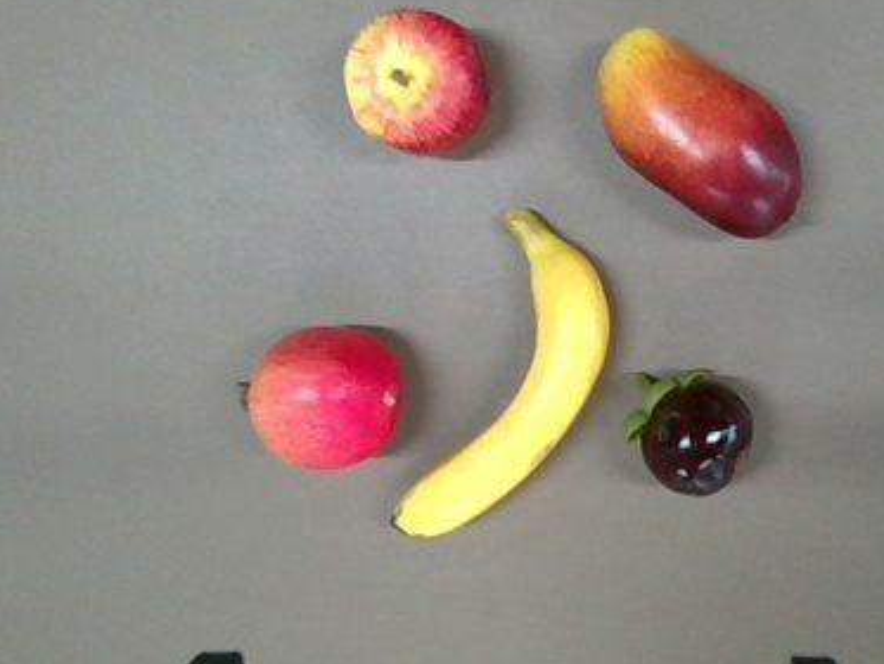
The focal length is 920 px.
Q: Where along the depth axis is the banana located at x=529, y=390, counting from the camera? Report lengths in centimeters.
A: 48.5
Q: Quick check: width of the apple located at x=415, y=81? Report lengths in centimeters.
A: 6.7
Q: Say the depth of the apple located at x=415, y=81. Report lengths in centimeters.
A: 43.5
